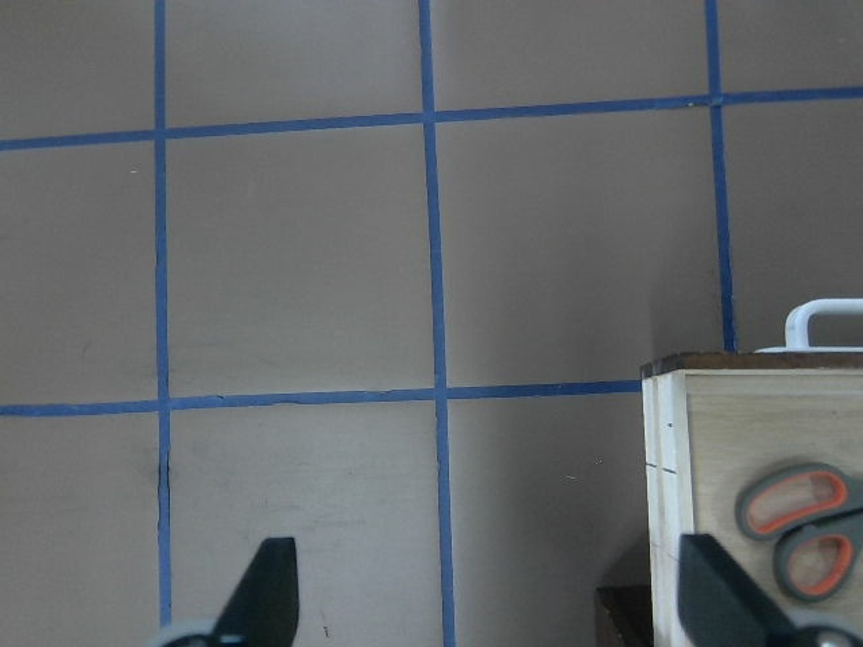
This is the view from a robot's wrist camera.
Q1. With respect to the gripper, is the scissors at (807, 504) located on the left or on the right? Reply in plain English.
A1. The scissors at (807, 504) is positioned to the gripper's right.

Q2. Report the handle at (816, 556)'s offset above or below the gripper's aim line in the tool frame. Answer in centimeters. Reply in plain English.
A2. For the arm to point straight at the handle at (816, 556), its up/down shift in gripper coordinates is 11.0 cm down.

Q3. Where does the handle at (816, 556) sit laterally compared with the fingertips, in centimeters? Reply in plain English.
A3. The left-right offset of the handle at (816, 556) with respect to the end effector is 22.5 cm to the right.

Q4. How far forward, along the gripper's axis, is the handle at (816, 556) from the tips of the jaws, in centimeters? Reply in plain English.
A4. The forward offset of the handle at (816, 556) from the gripper's fingertips along the gripper's axis is 21.6 cm.

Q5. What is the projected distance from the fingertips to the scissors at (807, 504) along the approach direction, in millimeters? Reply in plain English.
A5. The axial distance from the jaws to the scissors at (807, 504) is 221 mm.

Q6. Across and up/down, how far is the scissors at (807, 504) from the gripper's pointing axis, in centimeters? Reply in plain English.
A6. The alignment correction needed for the scissors at (807, 504) in the end effector's frame is 22.0 cm to the right and 7.8 cm down.

